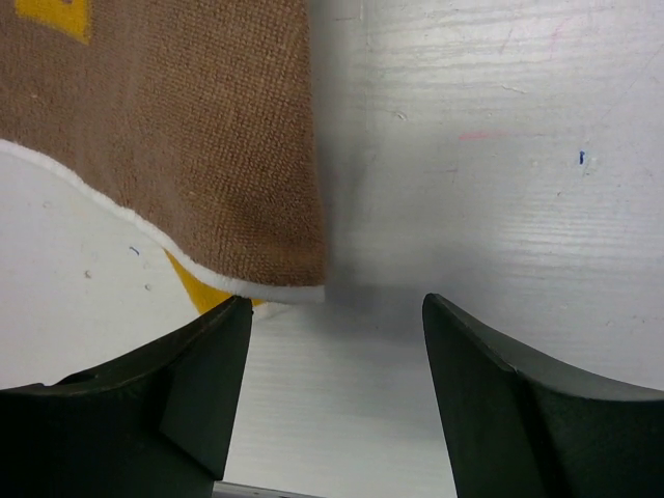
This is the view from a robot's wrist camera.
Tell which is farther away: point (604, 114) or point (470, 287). Point (470, 287)
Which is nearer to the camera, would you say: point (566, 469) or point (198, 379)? Point (566, 469)
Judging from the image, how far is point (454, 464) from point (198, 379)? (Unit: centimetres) 7.2 centimetres
